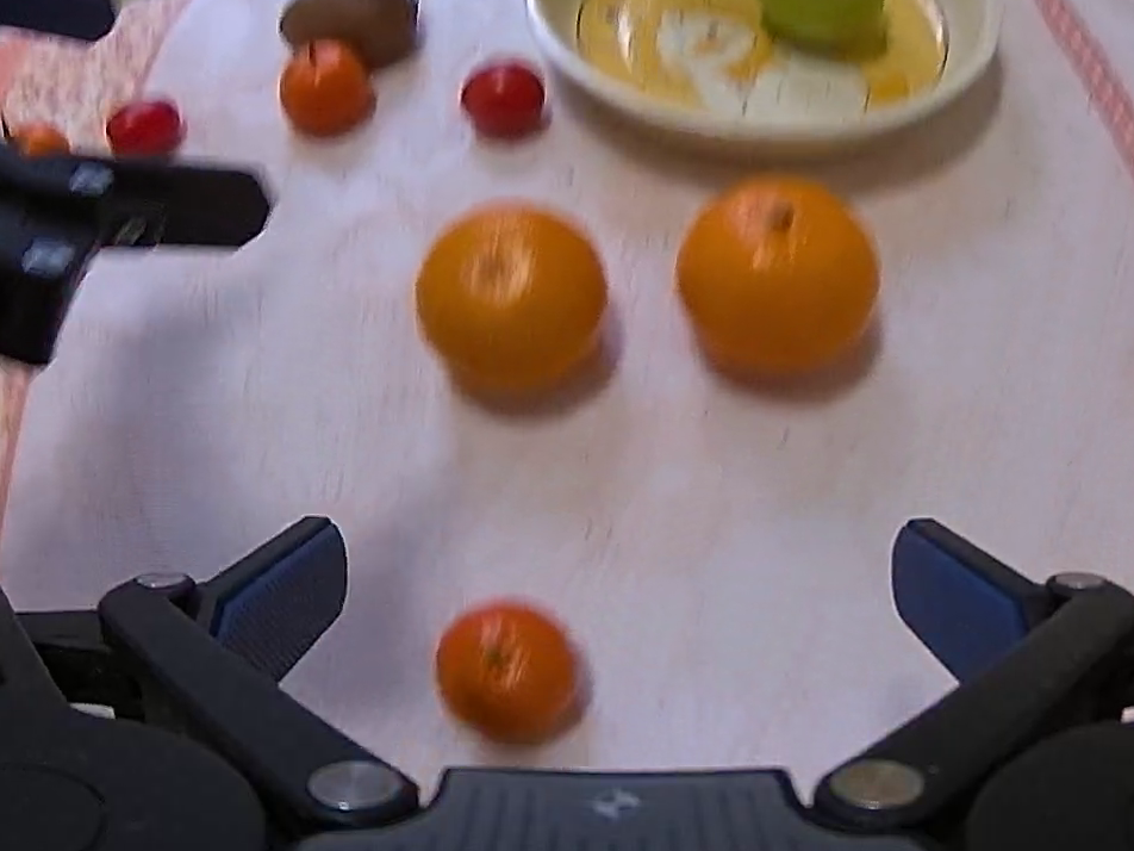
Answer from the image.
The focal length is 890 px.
With pixel x growing to the right, is the x of the red cherry tomato at (499, 98) minus the x of the small mandarin at (325, 88) positive or negative? Answer: positive
If you stood in front of the camera looking at it, would the small mandarin at (325, 88) be on your left? Answer: no
Which way should the wrist camera pan, right or left, to push the kiwi at (348, 20) out of the image soonest? Answer: right
